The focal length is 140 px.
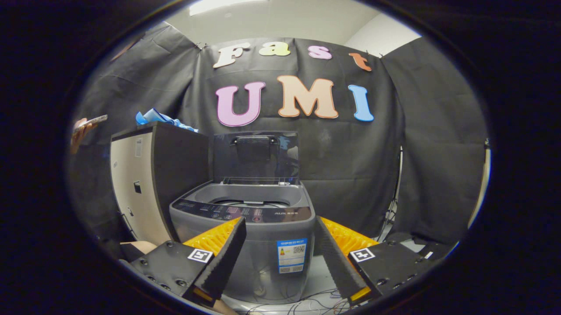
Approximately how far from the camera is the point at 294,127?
70.5cm

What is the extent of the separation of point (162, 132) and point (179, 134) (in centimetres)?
7.7

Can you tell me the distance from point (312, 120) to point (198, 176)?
1.994ft

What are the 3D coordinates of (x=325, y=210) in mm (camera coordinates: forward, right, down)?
(739, 235, 300)

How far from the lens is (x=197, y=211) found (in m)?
0.258

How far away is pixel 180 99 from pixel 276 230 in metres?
0.982

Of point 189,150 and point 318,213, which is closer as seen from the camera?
point 189,150

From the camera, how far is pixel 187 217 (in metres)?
0.234

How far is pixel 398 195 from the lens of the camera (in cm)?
69.7

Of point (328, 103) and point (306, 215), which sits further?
point (328, 103)

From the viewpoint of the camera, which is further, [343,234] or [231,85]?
[231,85]

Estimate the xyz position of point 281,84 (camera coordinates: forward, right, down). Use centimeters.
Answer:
(67.8, -1.4, -49.6)

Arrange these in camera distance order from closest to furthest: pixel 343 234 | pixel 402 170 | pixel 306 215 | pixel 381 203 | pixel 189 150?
1. pixel 343 234
2. pixel 306 215
3. pixel 189 150
4. pixel 402 170
5. pixel 381 203

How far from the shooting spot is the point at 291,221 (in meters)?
0.245

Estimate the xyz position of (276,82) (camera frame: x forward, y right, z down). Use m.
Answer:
(0.678, -0.041, -0.516)

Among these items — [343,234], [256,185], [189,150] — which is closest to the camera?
[343,234]

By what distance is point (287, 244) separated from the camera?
24.0cm

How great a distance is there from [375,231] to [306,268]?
2.695 feet

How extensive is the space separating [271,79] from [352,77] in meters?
0.528

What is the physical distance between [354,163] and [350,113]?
335mm

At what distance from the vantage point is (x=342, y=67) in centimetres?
69.5

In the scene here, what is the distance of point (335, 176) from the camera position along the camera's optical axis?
2.400ft

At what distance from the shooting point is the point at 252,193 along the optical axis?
49.7 centimetres
